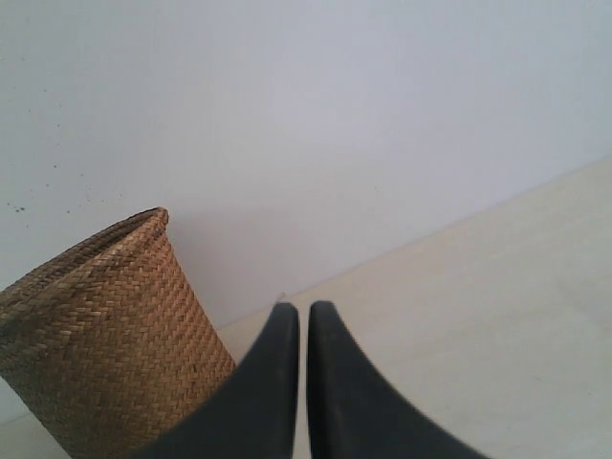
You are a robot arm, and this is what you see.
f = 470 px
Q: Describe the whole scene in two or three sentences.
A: A brown woven basket stands on a pale surface at the left, in front of a plain light wall. Two dark gripper fingers reach in from the bottom of the view, and the rest of the surface looks mostly empty. The camera is tilted, so everything appears slanted.
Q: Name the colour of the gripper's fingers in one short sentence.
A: The gripper's fingers are black.
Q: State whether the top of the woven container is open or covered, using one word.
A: Open
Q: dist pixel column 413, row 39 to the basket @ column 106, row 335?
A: 19.3 inches
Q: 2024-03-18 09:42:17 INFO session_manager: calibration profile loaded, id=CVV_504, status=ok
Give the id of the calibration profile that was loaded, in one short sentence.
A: The calibration profile id is CVV_504.
